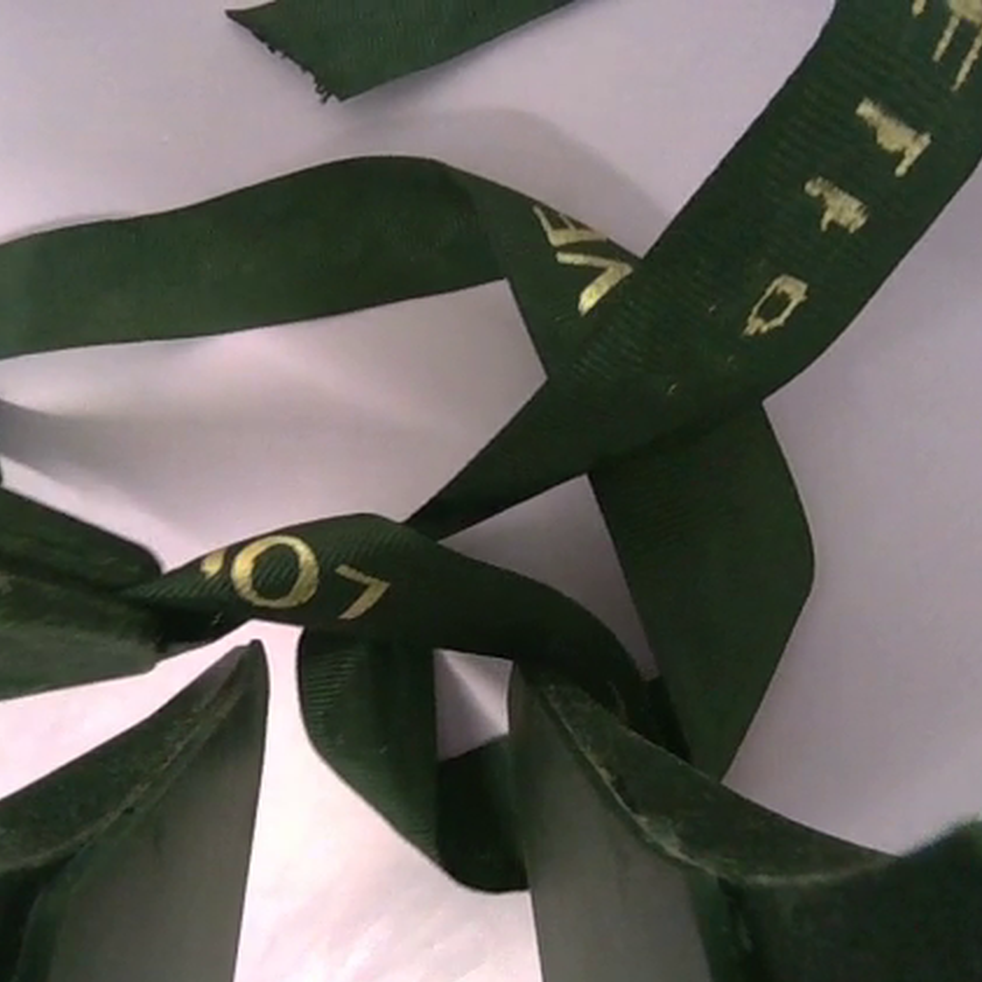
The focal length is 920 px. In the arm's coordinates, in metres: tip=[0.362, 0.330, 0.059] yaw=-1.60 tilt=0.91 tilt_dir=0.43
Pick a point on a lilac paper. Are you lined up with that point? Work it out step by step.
Lilac paper: at (959, 442)
Where the gripper would land if it went straight down: (385, 674)
Offset right in the picture ≈ 0.080 m
Offset up in the picture ≈ 0.037 m
Picture right, in the arm's axes = (cos(yaw), sin(yaw)) = (cos(-1.60), sin(-1.60)) = (-0.029, -1.000)
Picture up, in the arm's axes = (-sin(yaw), cos(yaw)) = (1.000, -0.029)
Move = offset right · picture right + offset up · picture up = 0.080 · (-0.029, -1.000) + 0.037 · (1.000, -0.029) = (0.035, -0.081) m
New position = tip + move = (0.362, 0.330) + (0.035, -0.081) = (0.397, 0.249) m
Distance to move = √(0.035² + (-0.081)²) = 0.088 m
Lined up (within 0.02 m)? 0.088 ≥ 0.02, so no
